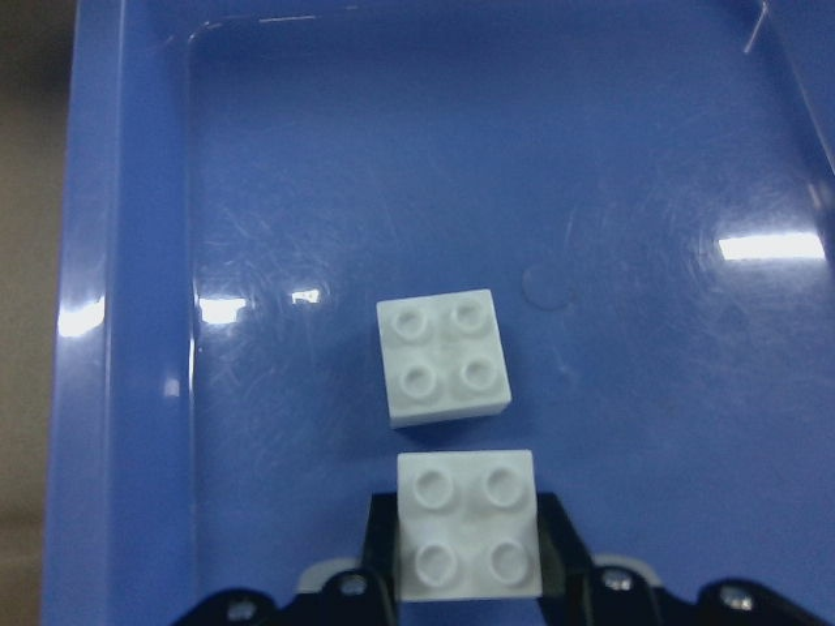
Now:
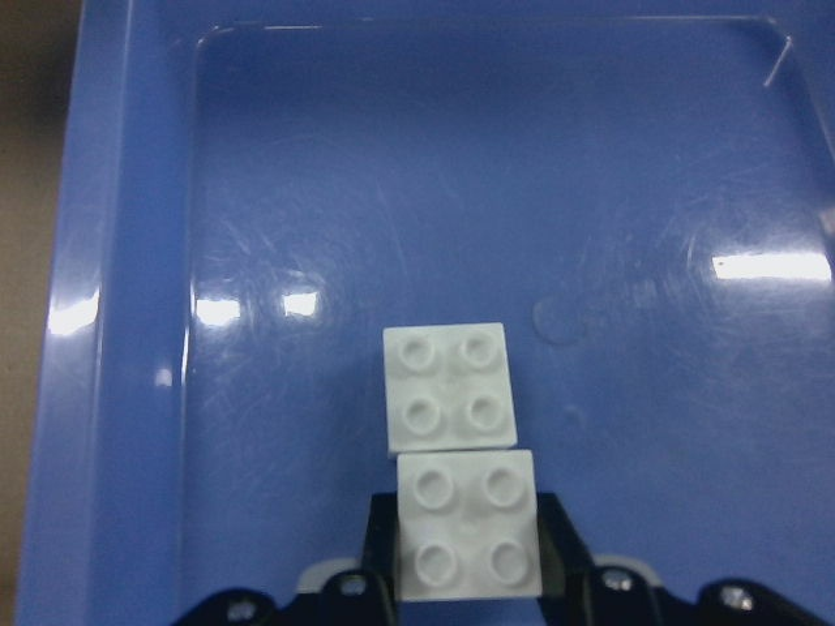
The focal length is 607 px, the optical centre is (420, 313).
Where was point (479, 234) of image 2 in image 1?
[468, 208]
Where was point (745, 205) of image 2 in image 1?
[727, 168]
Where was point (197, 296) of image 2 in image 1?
[200, 281]
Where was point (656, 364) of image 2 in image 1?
[645, 324]
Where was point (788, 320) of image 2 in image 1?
[772, 276]
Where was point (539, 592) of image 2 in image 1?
on the gripper
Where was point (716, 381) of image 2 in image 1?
[704, 338]
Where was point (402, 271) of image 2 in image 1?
[395, 247]
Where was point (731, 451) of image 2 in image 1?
[720, 404]
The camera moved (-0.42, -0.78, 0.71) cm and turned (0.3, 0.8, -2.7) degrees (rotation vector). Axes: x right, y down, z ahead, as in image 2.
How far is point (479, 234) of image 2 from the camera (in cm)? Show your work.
Match in image 1: (468, 208)
Lens distortion: small
Corrected for the turn = (468, 208) rotated by (-0.3, -0.8, 2.7) degrees = (464, 214)
Shift in y = 214 - 234 = -20 px
Pixels from centre = 214 - 313 = -99 px
Depth = (focal length × move down - pixels from centre × move ahead) / shift = (607 × (-0.78) - (-99) × 0.71) / (-20) = (-473.46 - (-70.29)) / (-20) = -403.17 / (-20) = 20.2 cm
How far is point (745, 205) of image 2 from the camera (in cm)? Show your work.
Match in image 1: (727, 168)
Lens distortion: small
Corrected for the turn = (727, 168) rotated by (-0.3, -0.8, 2.7) degrees = (722, 187)
Shift in x = 722 - 745 = -23 px
Pixels from centre = 722 - 420 = 302 px
Depth = (focal length × move right - pixels from centre × move ahead) / shift = (607 × (-0.42) - 302 × 0.71) / (-23) = (-254.94 - 214.42) / (-23) = -469.36 / (-23) = 20.4 cm
